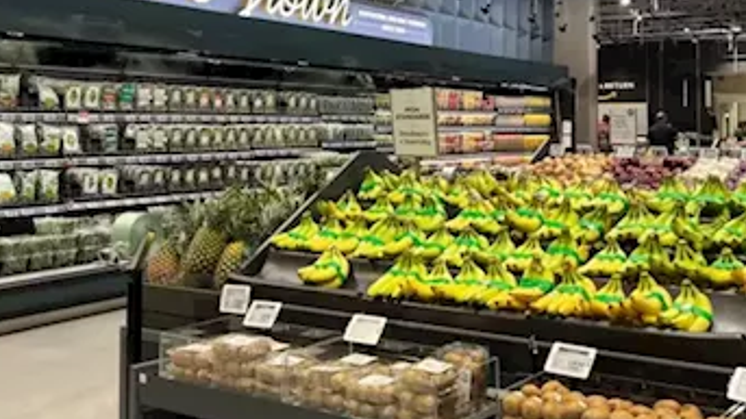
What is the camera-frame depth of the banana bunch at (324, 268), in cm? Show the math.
Edge pixels: (298, 270), (351, 270)
Real span parallel to the image plane ≈ 20.6 cm
Span in pixels = 351 − 298 = 53 px
Focal length ≈ 1020 px
Depth = focal length × real span ÷ span in pixels = 1020 × 20.6 ÷ 53 = 396.5 cm
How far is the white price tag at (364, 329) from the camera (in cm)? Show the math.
Edge pixels: (344, 330), (384, 330)
Real span parallel to the image plane ≈ 13.9 cm
Span in pixels = 384 − 344 = 40 px
Depth = focal length × real span ÷ span in pixels = 1020 × 13.9 ÷ 40 = 354.4 cm
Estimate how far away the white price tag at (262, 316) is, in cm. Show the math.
Edge pixels: (244, 314), (279, 314)
Real span parallel to the image plane ≈ 13.2 cm
Span in pixels = 279 − 244 = 35 px
Depth = focal length × real span ÷ span in pixels = 1020 × 13.2 ÷ 35 = 384.7 cm
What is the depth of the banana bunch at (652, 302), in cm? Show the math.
Edge pixels: (653, 277), (632, 319)
Real span parallel to the image plane ≈ 14.4 cm
Span in pixels = √((653 − 632)² + (319 − 277)²) = 47 px
Depth = focal length × real span ÷ span in pixels = 1020 × 14.4 ÷ 47 = 312.5 cm
